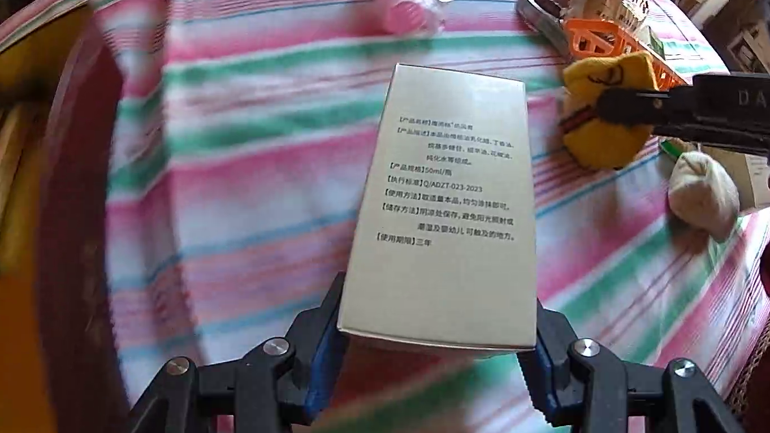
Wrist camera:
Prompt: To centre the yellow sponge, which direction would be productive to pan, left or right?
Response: right

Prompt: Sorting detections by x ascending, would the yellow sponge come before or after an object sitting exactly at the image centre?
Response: after

